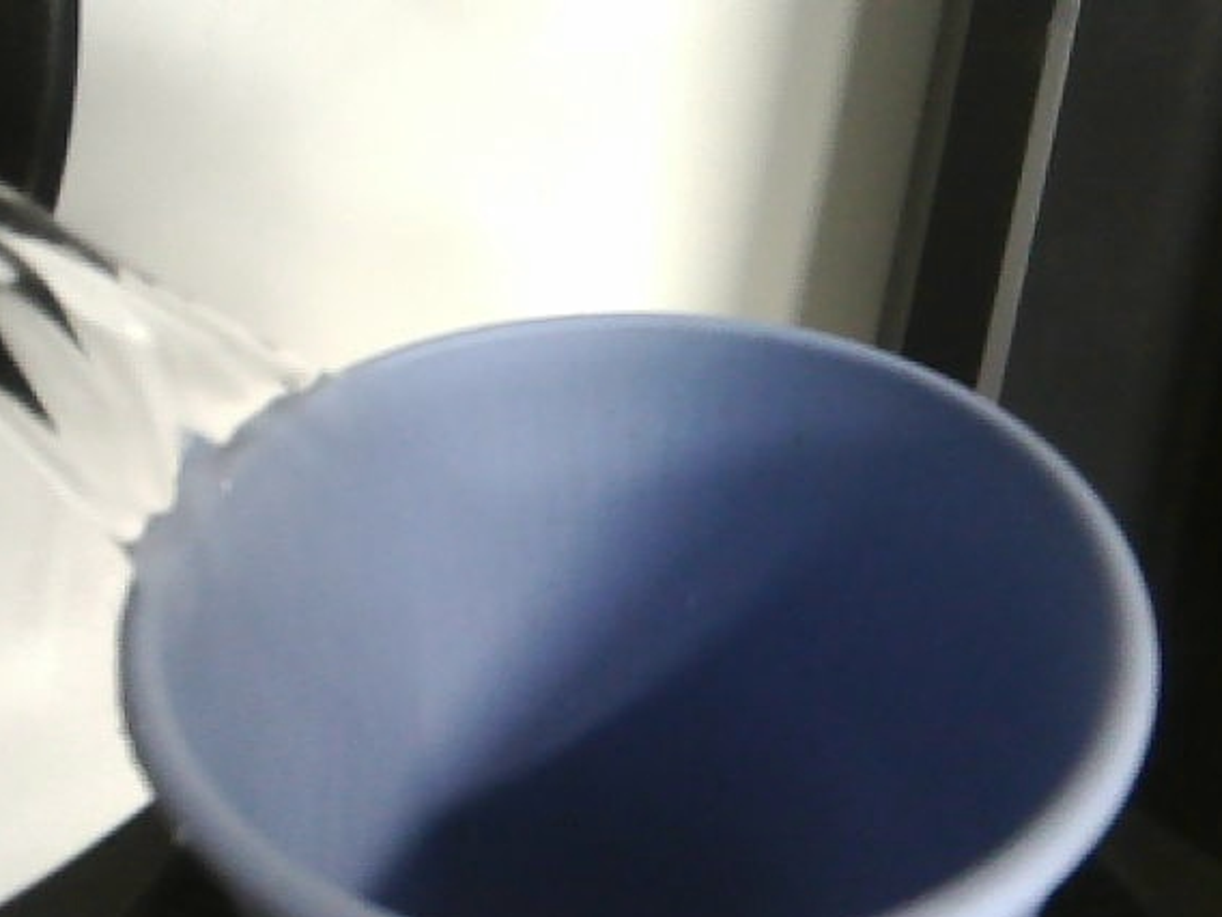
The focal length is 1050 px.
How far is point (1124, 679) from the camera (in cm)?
8.3
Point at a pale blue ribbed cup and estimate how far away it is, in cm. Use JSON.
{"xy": [601, 672], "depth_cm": 14.6}
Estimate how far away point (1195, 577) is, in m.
0.326
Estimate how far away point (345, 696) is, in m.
0.118
